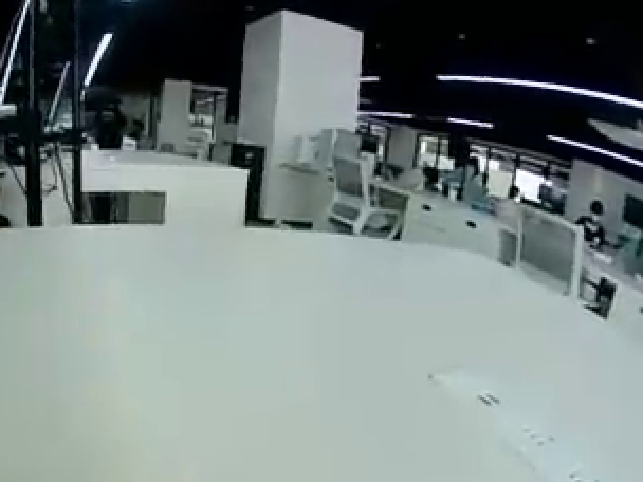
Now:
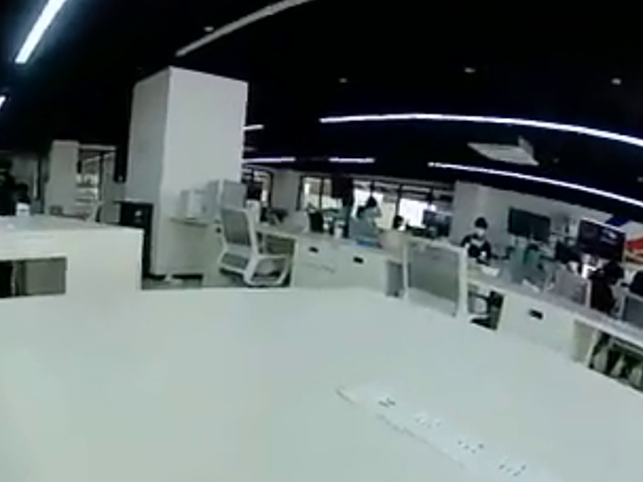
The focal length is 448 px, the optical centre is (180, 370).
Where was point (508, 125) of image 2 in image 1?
[628, 107]
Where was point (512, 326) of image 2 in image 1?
[622, 321]
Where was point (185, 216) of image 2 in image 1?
[297, 162]
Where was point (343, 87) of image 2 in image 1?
[461, 45]
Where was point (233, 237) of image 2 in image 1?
[345, 187]
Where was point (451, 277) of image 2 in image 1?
[565, 255]
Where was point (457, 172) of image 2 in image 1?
[575, 149]
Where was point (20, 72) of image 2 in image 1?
[125, 10]
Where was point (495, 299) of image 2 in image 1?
[606, 288]
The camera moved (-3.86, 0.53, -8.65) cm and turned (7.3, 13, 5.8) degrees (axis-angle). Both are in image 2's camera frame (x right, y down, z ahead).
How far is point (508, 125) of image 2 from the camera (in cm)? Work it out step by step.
Match in image 1: (628, 107)
Lens distortion: too large to triangulate
Depth by eye ~ 312.1 cm
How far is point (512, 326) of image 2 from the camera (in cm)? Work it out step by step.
Match in image 1: (622, 321)
Lens distortion: too large to triangulate
Depth by eye ~ 176.7 cm
